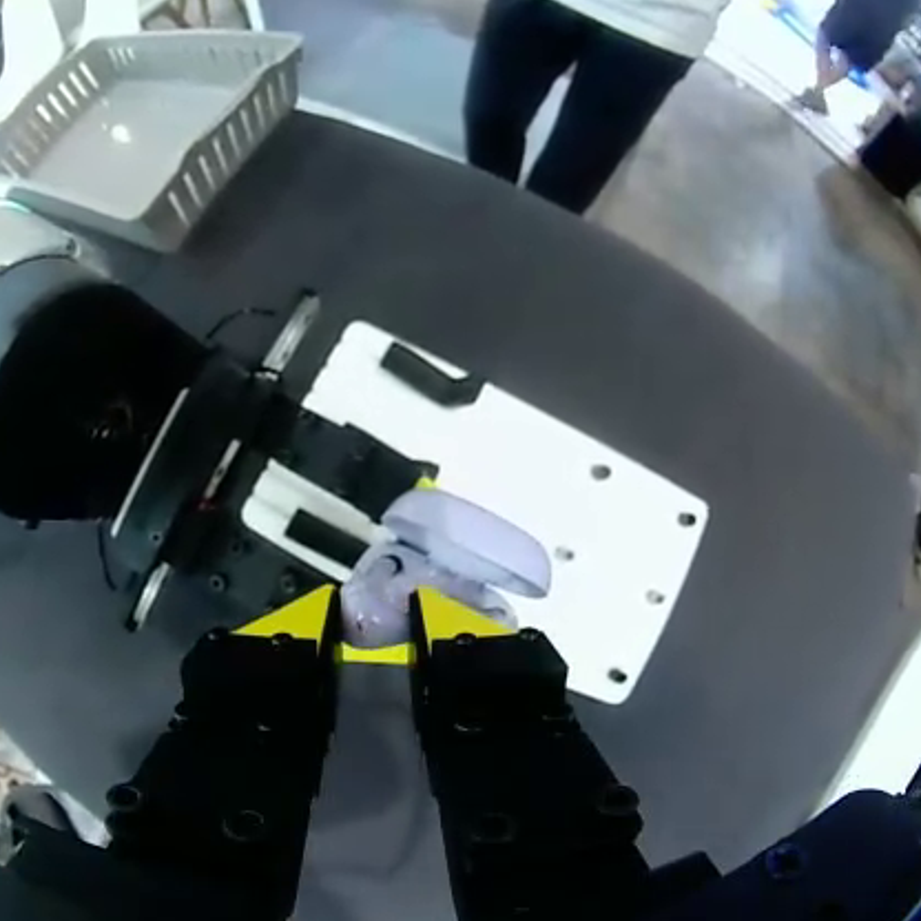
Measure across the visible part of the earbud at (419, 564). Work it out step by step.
True span ≈ 4.8 cm
Edge pixels: (349, 576), (539, 544)
Apparent span = √((539 − 349)² + (576 − 544)²) = 193 px
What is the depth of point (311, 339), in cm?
31.9
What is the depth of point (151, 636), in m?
0.274
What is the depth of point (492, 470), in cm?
29.3
